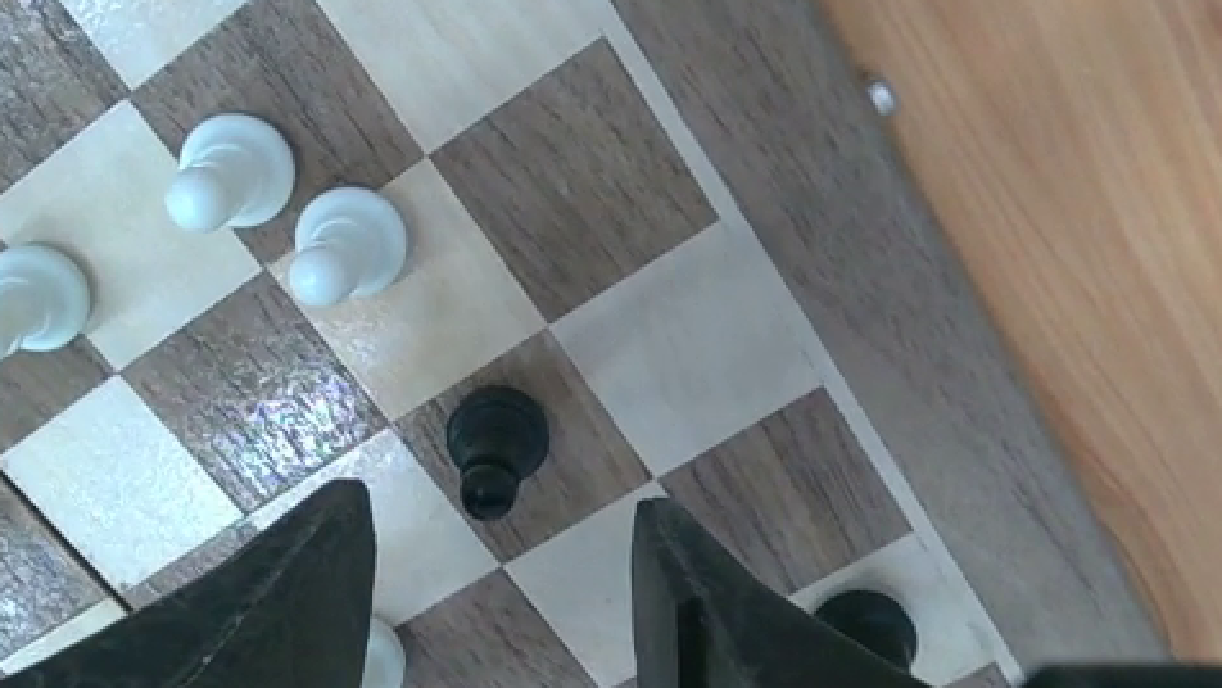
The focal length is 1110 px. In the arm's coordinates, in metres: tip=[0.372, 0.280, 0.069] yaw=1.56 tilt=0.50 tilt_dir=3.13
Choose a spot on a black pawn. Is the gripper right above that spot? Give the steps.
Black pawn: at (494, 427)
Where the gripper would land: (498, 497)
Gap right in the image ≈ -0.001 m
Gap up in the image ≈ 0.004 m
Image right, in the arm's axes = (cos(yaw), sin(yaw)) = (cos(1.56), sin(1.56)) = (0.011, 1.000)
Image up, in the arm's axes = (-sin(yaw), cos(yaw)) = (-1.000, 0.011)
Move = gap right × image right + gap up × image up = -0.001 × (0.011, 1.000) + 0.004 × (-1.000, 0.011) = (-0.004, -0.001) m
New position = tip + move = (0.372, 0.280) + (-0.004, -0.001) = (0.368, 0.279) m
Length of the move = √((-0.004)² + (-0.001)²) = 0.004 m
Lined up (within 0.02 m)? 0.004 < 0.02, so yes
